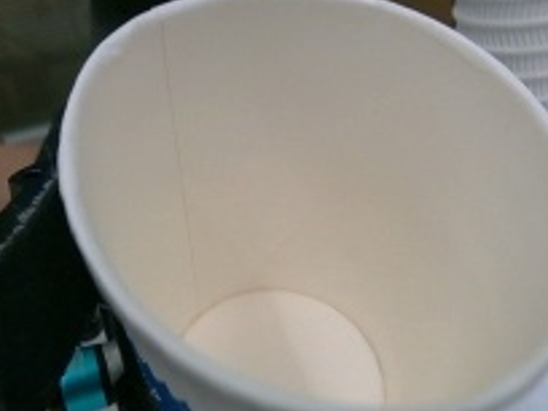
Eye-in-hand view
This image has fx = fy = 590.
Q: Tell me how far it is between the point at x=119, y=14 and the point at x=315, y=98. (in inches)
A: Measured in 3D, the distance from the point at x=119, y=14 to the point at x=315, y=98 is 2.7 inches.
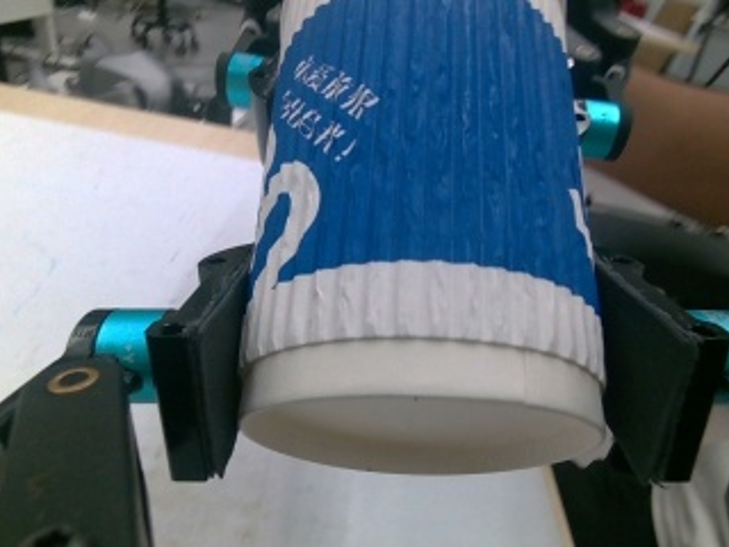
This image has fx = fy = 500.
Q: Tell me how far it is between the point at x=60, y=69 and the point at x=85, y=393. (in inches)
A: Measured in 3D, the distance from the point at x=60, y=69 to the point at x=85, y=393 is 100.3 inches.
